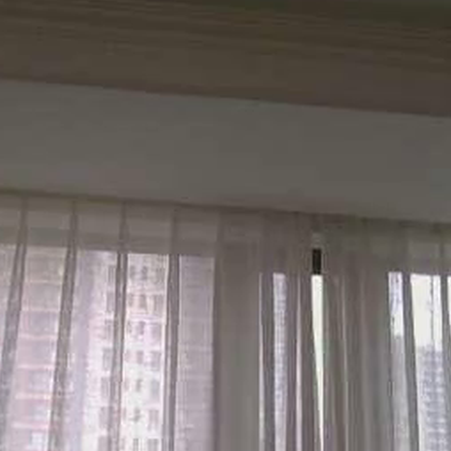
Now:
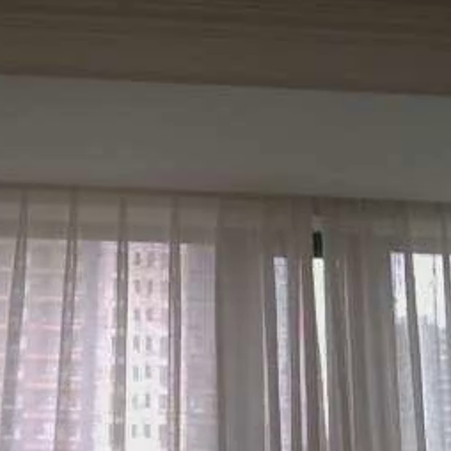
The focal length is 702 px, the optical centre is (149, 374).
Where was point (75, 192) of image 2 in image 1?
[76, 202]
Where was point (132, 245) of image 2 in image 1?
[130, 257]
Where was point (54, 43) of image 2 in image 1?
[61, 51]
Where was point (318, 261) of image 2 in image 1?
[317, 278]
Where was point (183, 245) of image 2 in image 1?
[182, 258]
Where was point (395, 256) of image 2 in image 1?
[393, 275]
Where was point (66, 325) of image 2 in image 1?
[60, 336]
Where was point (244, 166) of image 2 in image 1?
[246, 180]
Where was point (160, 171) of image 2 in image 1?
[162, 183]
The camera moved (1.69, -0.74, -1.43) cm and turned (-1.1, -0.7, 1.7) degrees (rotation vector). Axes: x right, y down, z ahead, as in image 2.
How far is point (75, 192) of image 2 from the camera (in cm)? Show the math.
Same point in image 1: (76, 202)
Lens distortion: small
With the camera's turn undone = (76, 202) rotated by (1.1, 0.7, -1.7) degrees = (79, 190)
Parallax in x = 79 - 75 = 4 px, too small to triangulate
Depth by eye: about 262.0 cm
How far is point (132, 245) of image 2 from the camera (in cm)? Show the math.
Same point in image 1: (130, 257)
Lens distortion: small
With the camera's turn undone = (130, 257) rotated by (1.1, 0.7, -1.7) degrees = (135, 244)
Parallax in x = 135 - 132 = 3 px, too small to triangulate
Depth by eye: about 260.1 cm
